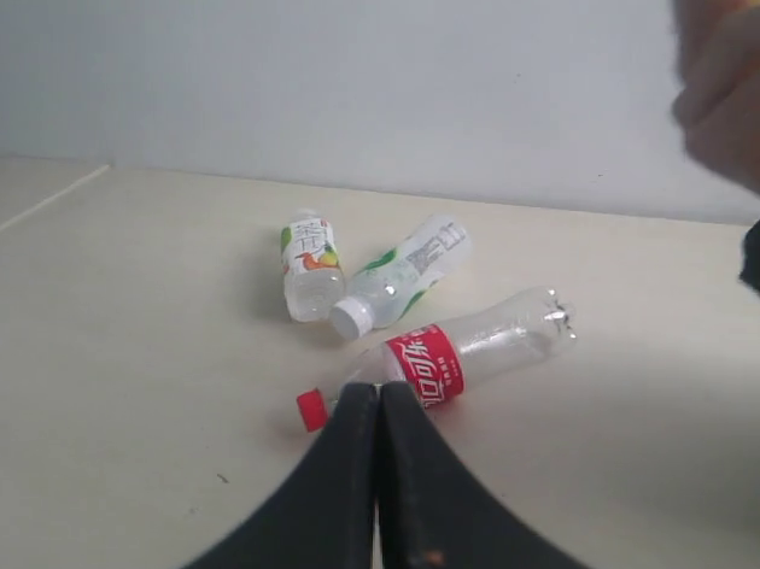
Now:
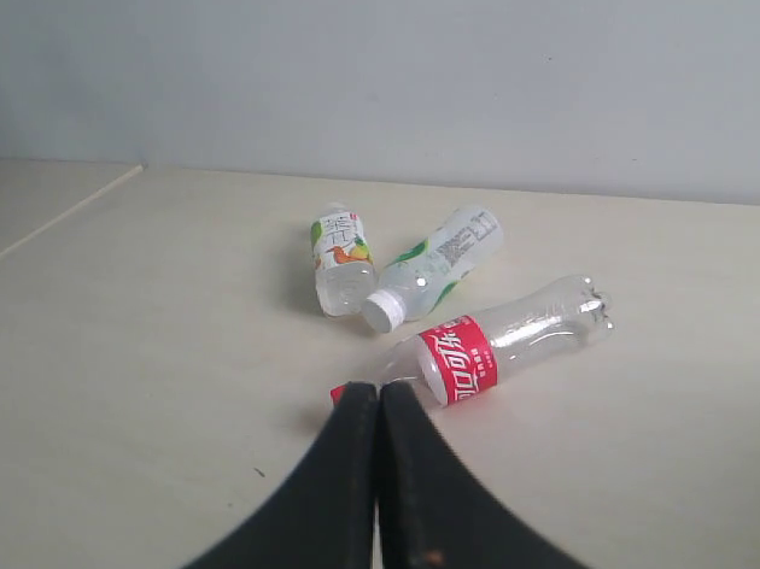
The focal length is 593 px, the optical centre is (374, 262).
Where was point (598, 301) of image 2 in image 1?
[562, 313]
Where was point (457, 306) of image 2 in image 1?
[425, 315]
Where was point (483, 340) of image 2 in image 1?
[449, 349]
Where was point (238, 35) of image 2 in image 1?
[211, 38]
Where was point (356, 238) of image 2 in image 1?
[326, 244]
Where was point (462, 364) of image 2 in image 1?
[429, 372]
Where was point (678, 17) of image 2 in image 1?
[643, 39]
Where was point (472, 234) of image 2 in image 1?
[441, 244]
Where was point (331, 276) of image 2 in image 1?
[300, 282]
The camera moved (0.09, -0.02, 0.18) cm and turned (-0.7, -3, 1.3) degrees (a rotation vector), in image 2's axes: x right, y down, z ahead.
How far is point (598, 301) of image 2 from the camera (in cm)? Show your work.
Same point in image 1: (562, 313)
Lens distortion: small
Without the rotation = (562, 313) rotated by (0.7, 3, -1.3) degrees = (598, 302)
Disparity in y = 302 - 301 = 1 px, too small to triangulate
Depth by eye ≈ 51.9 cm
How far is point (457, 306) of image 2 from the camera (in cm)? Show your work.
Same point in image 1: (425, 315)
Lens distortion: small
Without the rotation = (425, 315) rotated by (0.7, 3, -1.3) degrees = (457, 306)
Disparity in x = 457 - 457 = 0 px, too small to triangulate
Depth by eye ≈ 59.8 cm
